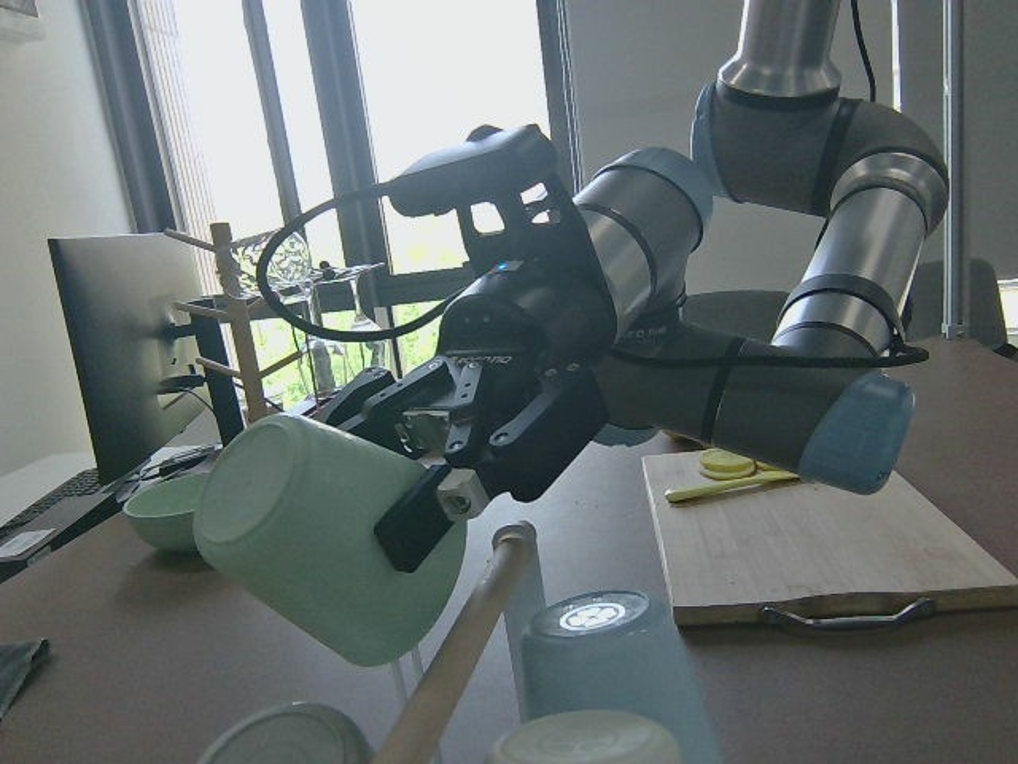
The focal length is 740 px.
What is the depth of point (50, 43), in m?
2.493
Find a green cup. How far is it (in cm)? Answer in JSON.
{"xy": [298, 492], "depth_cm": 23.8}
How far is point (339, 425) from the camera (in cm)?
32.2
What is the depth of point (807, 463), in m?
0.376
